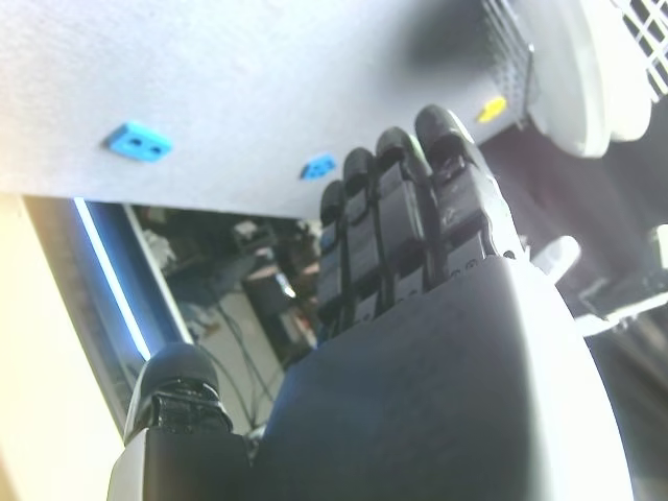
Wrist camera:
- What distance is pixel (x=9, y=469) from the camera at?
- approximately 36.4 centimetres
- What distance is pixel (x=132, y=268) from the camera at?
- approximately 57.2 centimetres
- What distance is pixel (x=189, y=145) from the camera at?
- approximately 31.7 centimetres
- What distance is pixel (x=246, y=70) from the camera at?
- approximately 26.8 centimetres
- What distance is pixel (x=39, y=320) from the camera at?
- approximately 43.7 centimetres
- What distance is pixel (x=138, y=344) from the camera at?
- approximately 50.6 centimetres
